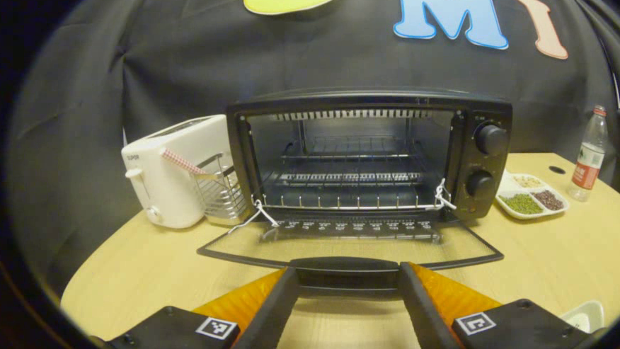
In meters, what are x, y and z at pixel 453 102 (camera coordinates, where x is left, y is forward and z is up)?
(-0.153, 0.197, 0.090)

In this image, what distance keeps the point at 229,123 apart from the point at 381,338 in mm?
321

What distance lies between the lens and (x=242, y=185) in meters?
0.320

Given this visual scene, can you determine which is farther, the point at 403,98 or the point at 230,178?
the point at 230,178

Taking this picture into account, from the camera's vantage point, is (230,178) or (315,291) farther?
(230,178)

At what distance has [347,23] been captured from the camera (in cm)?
44.1

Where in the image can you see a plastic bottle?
[588, 153]

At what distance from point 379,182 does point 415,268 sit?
9.94 inches

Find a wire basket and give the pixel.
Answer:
[219,190]

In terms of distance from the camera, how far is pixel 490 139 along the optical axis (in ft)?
0.626

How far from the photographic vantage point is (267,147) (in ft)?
1.135

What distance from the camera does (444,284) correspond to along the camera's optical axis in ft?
0.321

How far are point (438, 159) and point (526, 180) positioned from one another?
28.4 cm

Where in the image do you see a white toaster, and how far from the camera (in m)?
(168, 169), 0.305 m

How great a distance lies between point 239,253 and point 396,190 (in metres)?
0.272

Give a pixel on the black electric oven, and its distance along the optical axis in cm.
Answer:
(486, 122), 19.5 cm

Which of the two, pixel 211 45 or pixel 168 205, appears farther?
pixel 211 45

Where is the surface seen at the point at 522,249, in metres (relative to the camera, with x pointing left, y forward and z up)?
(-0.285, 0.189, -0.124)

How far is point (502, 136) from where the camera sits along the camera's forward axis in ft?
0.601

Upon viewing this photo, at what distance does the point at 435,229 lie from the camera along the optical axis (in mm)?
287

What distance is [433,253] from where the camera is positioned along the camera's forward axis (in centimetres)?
24.3
